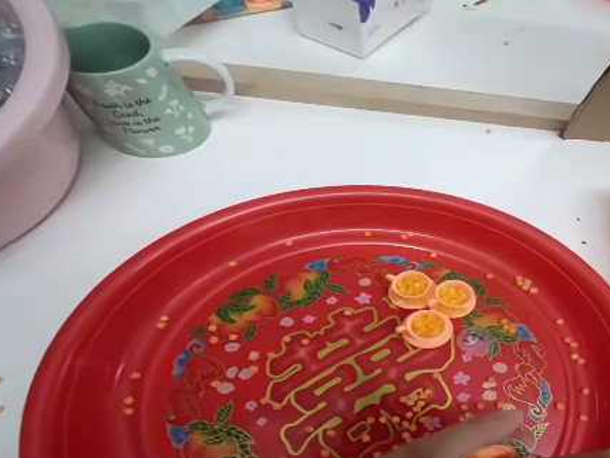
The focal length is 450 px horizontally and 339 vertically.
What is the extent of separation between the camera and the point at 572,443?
26.4 cm

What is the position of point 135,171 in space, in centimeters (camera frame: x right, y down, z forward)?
(-14.9, -6.7, 49.1)

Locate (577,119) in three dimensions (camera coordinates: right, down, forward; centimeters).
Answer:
(26.7, -14.8, 41.8)

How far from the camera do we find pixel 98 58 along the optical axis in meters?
0.443

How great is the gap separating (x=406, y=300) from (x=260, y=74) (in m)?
0.349

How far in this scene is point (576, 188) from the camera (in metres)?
0.417

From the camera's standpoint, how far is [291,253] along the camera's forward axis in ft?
1.309

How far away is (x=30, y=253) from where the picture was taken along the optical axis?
0.449 metres

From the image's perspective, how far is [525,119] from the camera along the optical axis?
45.5 cm

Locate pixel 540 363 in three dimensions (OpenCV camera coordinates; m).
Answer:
(0.180, 0.139, 0.307)

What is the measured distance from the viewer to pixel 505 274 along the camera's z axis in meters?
0.355

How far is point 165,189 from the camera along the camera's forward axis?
483 mm

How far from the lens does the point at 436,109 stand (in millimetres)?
478
